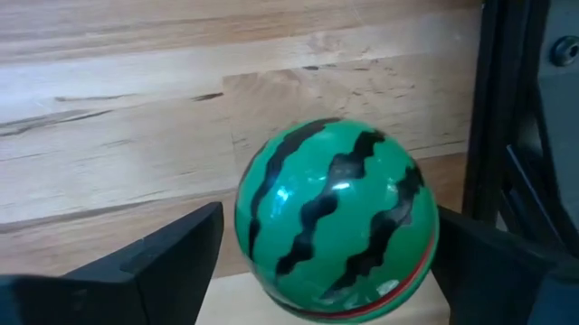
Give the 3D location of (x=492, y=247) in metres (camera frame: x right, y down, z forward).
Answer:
(0.047, 0.020, 0.069)

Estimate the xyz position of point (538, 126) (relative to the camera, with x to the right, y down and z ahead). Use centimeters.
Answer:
(8.2, -1.3, 9.8)

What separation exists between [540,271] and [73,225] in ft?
0.51

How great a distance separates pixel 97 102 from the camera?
0.10 metres

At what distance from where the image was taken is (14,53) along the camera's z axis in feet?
0.31

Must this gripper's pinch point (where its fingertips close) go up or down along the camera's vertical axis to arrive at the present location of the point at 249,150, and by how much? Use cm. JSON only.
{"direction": "up", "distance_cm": 2.4}

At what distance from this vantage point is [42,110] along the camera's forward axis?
103 millimetres

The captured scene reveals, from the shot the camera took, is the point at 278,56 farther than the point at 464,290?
Yes

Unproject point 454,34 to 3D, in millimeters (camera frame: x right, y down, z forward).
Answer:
(63, -51, 115)

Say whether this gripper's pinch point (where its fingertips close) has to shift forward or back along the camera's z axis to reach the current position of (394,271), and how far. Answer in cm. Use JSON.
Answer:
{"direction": "back", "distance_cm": 3.7}

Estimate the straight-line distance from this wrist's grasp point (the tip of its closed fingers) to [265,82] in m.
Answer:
0.05

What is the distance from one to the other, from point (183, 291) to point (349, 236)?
4.6cm

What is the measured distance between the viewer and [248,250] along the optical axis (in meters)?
0.08

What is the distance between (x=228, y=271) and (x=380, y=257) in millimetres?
93

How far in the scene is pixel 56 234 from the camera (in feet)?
0.40

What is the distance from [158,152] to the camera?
115mm

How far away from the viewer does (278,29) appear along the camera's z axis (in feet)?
0.34

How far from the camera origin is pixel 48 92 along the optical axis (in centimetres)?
10.1

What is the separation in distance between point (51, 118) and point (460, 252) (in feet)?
0.47

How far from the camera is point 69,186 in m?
0.11

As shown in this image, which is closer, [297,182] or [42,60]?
[297,182]

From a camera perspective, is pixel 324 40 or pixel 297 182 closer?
pixel 297 182

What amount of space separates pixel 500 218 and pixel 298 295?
0.335 ft

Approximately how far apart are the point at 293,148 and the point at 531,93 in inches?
3.41

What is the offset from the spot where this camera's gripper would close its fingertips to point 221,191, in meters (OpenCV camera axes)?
(-0.043, -0.007, 0.016)
